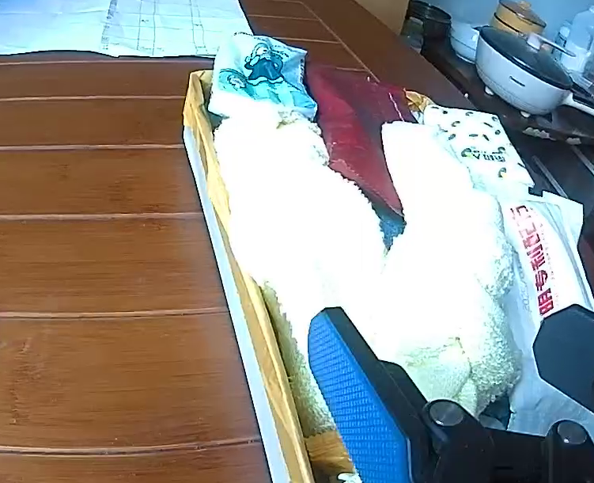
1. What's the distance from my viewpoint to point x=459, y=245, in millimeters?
148mm
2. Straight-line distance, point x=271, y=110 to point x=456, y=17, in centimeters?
144.6cm
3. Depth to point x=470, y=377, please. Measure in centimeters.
14.8cm
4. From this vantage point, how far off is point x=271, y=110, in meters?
0.213m
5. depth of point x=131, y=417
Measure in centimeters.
17.2cm
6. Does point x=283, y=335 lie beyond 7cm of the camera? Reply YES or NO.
YES
